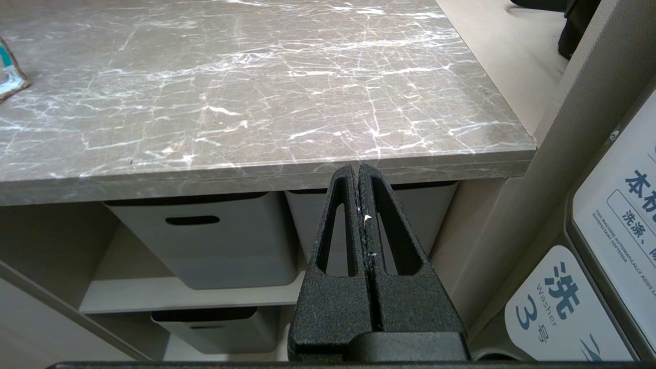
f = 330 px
<question>What's the depth of point 97,15 in this frame? [millimeters] No need to be exact. Leave out the unit.</question>
<answer>612</answer>
<question>What's the depth of point 557,121 in this frame? [millimeters] No need to be exact. Leave out the unit.</question>
<answer>285</answer>
<question>What's the depth of point 161,68 in this frame? [millimeters] No need to be exact. Leave out the unit.</question>
<answer>455</answer>
<question>What's the depth of point 487,148 in this frame? [millimeters] No need to be exact. Leave out the unit.</question>
<answer>309</answer>
